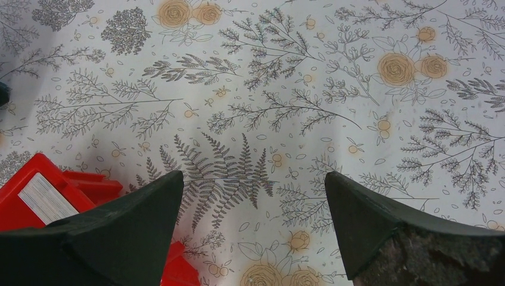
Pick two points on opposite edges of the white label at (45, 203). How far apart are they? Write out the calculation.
Physical size ≈ 2.2 cm
Endpoints: (35, 214), (58, 191)
Size in the image = √((58 − 35)² + (214 − 191)²) = 33 px
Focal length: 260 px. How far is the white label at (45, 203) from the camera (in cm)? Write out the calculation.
Depth = focal length × physical size / size in the image = 260 × 2.2 / 33 = 17.3 cm
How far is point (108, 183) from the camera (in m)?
0.232
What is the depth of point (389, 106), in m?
0.271
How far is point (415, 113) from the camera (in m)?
0.268
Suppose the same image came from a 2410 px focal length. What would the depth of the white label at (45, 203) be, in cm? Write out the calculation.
Depth = focal length × physical size / size in the image = 2410 × 2.2 / 33 = 160.7 cm
